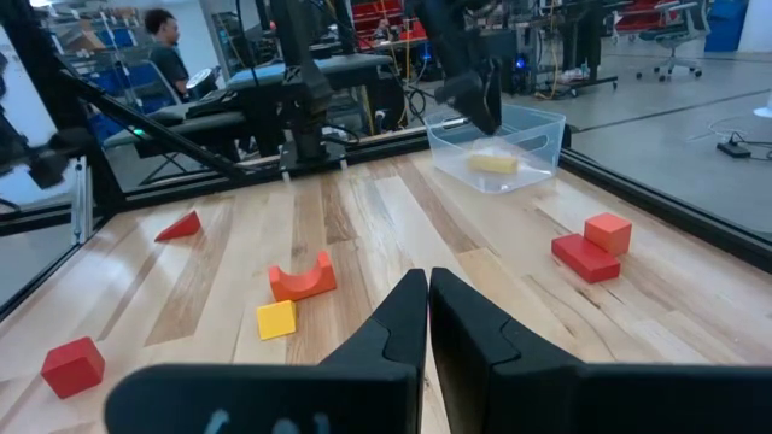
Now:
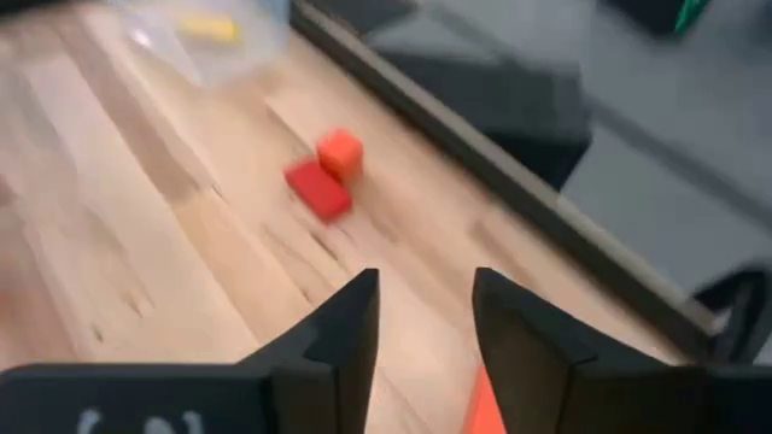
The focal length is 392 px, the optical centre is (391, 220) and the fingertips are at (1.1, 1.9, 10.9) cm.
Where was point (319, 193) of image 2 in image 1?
[584, 255]
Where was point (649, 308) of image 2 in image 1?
out of view
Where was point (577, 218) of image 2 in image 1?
out of view
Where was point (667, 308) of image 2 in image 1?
out of view
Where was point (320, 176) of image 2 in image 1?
[585, 245]
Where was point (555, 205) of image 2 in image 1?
out of view
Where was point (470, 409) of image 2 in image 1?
out of view
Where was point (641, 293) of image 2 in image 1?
out of view
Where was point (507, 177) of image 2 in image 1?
out of view
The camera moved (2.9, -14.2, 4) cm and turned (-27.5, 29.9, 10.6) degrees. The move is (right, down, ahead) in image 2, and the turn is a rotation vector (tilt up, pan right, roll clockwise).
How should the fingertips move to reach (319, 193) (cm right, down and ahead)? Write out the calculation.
Match in image 1: (584, 255)
Lens distortion: small
Corrected for the turn = (584, 255) rotated by (27.5, -29.9, -10.6) degrees = (355, 44)
Shift in y = 44 - 193 = -149 px
Pixels from centre = 44 - 220 = -176 px
Depth = (focal length * move down - pixels from centre * move ahead) / shift = (392 * (-14.2) - (-176) * 4) / (-149) = (-5566.4 - (-704)) / (-149) = -4862.4 / (-149) = 32.6 cm
Right of the camera = (x - centre x) * depth / focal length = (319 - 391) * 32.6 / 392 = -6.0 cm
Down from the camera = (y - centre y) * depth / focal length = (193 - 220) * 32.6 / 392 = -2.2 cm
From the fingertips = (right, down, depth) - fingertips = (-6.0, -2.2, 32.6) - (1.1, 1.9, 10.9) = (-7.1, -4.1, 21.7) cm
If I closed now, would that point be between the fingertips? no
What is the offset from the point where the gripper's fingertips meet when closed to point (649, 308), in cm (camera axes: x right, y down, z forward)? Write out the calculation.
Match in image 1: out of view, so can't triangulate
Estimated depth: about 29.4 cm
Right of the camera: about 19.6 cm
Down from the camera: about 6.7 cm
From the fingertips = (right, down, depth) - fingertips = (19.6, 6.7, 29.4) - (1.1, 1.9, 10.9) = (18.5, 4.8, 18.5) cm
If I closed now, would that point be between the fingertips? no
